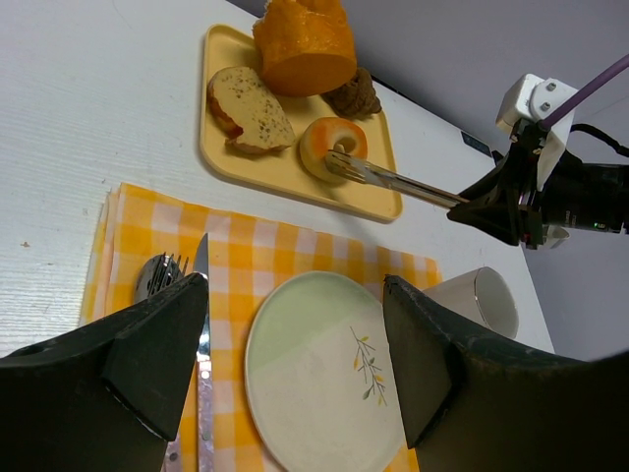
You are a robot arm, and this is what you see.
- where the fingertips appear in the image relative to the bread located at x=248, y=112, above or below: below
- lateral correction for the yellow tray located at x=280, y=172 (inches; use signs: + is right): -1.1
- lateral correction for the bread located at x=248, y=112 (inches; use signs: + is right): -2.5
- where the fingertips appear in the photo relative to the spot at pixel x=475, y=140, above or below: below
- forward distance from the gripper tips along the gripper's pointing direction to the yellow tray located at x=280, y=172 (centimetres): 27.3
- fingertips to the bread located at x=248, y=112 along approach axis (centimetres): 30.1
